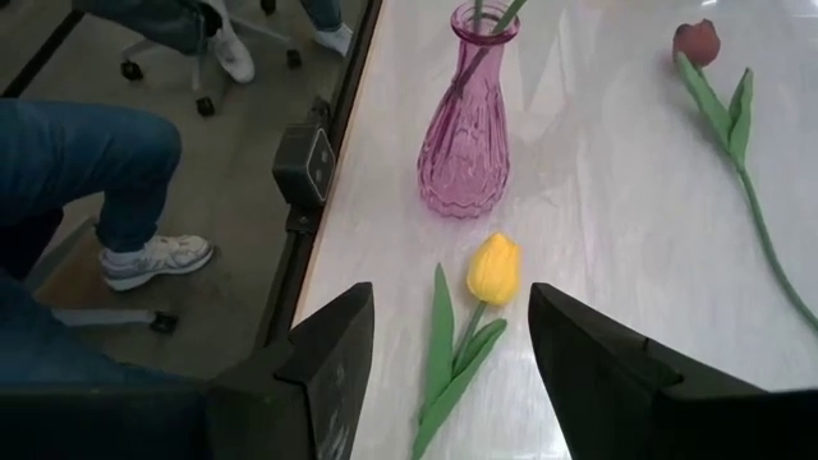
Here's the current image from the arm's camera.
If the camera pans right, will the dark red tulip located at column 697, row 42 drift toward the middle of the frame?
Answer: Yes.
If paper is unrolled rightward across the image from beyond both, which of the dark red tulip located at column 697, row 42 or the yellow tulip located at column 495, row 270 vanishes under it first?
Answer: The yellow tulip.
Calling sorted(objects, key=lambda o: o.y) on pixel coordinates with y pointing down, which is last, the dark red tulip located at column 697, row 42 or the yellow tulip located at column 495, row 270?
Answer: The yellow tulip.
